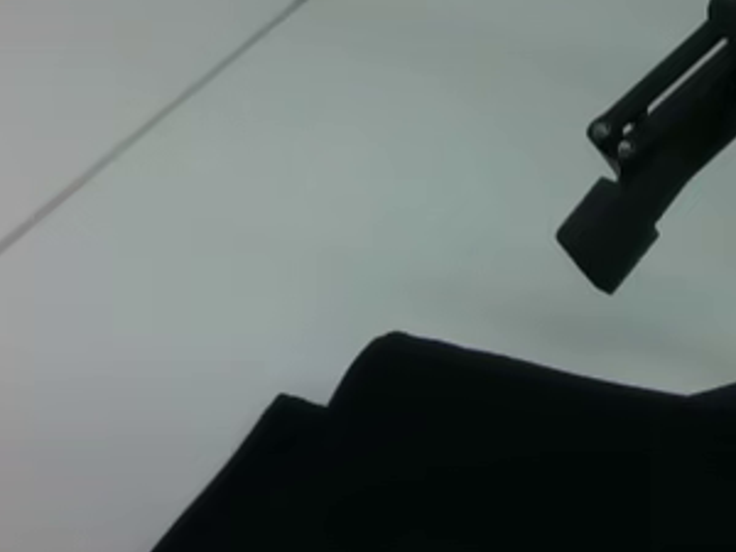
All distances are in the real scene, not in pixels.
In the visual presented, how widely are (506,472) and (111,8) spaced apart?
348 millimetres

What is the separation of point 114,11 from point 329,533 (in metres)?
0.350

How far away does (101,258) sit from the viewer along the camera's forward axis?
49.3cm

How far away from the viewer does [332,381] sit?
441 mm

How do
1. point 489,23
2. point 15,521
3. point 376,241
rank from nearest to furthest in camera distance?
point 15,521 → point 376,241 → point 489,23

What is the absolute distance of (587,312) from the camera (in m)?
0.475

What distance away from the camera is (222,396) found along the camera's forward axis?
43.3 centimetres

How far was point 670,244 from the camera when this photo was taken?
51.3 cm

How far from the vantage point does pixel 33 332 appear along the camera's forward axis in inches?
17.98

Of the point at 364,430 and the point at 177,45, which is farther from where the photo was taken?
the point at 177,45

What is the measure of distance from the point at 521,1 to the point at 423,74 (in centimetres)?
9.6

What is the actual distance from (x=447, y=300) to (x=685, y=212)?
107 mm

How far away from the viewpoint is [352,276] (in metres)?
0.488

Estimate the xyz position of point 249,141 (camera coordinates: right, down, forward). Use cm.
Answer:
(-4.5, -5.1, 56.4)

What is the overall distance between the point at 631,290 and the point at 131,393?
0.545 ft

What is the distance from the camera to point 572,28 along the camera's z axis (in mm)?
666

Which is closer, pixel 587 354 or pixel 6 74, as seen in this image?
pixel 587 354

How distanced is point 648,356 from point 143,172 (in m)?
0.197

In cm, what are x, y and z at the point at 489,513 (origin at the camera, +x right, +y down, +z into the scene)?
(3.1, 6.2, 38.9)

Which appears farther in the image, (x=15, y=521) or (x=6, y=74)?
(x=6, y=74)

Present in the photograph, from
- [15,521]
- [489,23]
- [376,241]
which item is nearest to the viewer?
[15,521]

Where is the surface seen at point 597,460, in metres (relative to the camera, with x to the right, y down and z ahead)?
(0.062, 0.050, 0.406)

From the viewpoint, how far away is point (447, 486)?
15.64 inches
